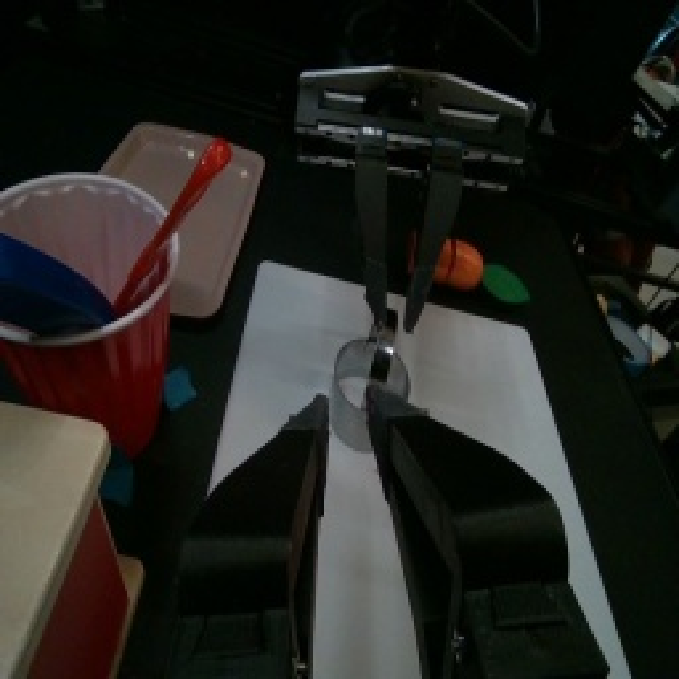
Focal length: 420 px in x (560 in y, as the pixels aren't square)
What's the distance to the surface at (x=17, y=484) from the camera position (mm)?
I'd estimate 140 mm.
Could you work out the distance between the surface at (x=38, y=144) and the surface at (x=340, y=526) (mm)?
It's about 416 mm.
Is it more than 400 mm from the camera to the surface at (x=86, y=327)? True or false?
false
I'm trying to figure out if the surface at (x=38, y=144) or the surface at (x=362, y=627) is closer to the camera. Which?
The closer one is the surface at (x=362, y=627).
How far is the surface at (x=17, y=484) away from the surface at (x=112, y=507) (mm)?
114 mm
